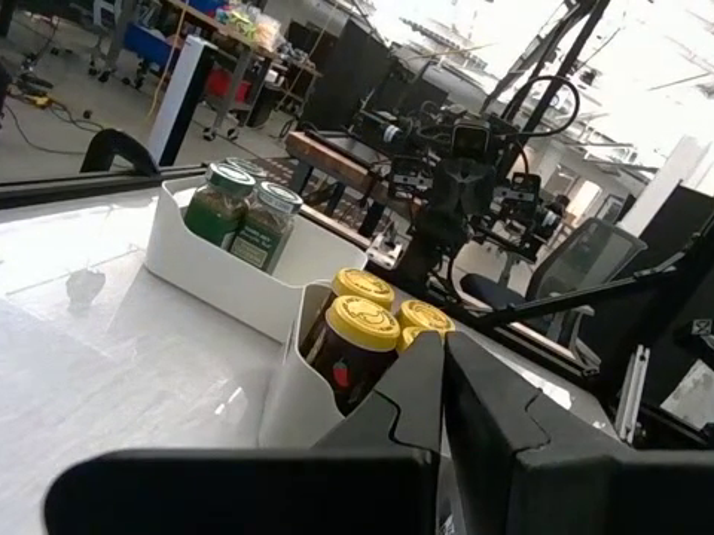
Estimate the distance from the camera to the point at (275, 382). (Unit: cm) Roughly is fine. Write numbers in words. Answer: thirty-four centimetres
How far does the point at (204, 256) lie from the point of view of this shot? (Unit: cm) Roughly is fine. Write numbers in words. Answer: forty-four centimetres
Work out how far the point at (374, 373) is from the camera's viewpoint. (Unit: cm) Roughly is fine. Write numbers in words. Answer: thirty centimetres
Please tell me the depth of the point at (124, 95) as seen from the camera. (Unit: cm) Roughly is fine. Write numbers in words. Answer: four hundred sixty-one centimetres
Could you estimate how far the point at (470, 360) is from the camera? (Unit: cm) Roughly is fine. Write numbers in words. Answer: nine centimetres
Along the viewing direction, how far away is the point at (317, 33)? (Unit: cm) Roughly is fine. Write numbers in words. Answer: four hundred fifty-one centimetres
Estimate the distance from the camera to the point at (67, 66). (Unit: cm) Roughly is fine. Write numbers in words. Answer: four hundred sixty centimetres
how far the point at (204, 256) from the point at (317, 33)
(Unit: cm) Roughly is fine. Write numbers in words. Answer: four hundred sixty-one centimetres
